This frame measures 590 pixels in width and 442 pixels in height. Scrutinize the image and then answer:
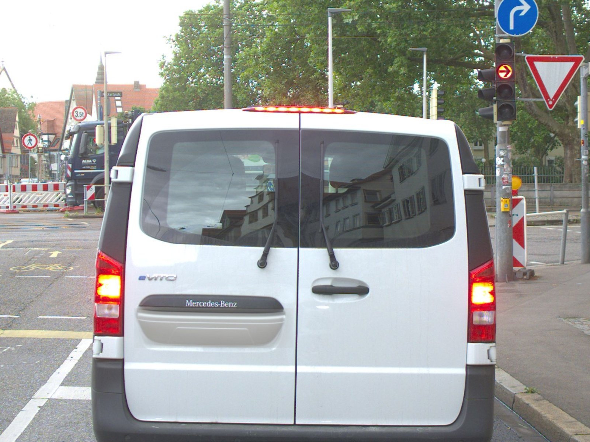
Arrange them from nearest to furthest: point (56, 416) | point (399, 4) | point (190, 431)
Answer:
point (190, 431)
point (56, 416)
point (399, 4)

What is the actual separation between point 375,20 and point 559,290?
26413 millimetres

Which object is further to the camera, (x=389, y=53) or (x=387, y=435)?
(x=389, y=53)

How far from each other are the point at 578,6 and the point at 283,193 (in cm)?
4593

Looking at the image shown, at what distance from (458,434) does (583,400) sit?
333cm

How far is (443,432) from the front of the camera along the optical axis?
18.0ft

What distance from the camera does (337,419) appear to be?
18.0 feet

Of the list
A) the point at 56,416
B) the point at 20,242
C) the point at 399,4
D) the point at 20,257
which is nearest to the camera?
the point at 56,416

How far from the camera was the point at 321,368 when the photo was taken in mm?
5427

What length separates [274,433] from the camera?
17.9ft

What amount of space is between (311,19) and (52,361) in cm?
4167

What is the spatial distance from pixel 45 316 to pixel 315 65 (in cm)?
3594

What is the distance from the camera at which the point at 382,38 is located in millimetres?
49187

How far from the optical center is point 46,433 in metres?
7.76

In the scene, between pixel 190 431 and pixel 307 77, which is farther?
pixel 307 77

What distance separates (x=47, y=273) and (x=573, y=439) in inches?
493

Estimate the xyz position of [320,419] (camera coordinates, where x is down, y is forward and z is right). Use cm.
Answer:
(85, 544, 11)

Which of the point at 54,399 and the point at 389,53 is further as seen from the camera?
the point at 389,53

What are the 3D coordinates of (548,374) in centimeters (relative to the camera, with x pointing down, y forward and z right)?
(117, 970, 194)

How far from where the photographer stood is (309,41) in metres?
48.5

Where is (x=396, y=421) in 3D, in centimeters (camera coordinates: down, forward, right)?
(86, 544, 44)

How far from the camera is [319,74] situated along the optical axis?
157 feet

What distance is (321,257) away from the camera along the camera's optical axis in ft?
17.7
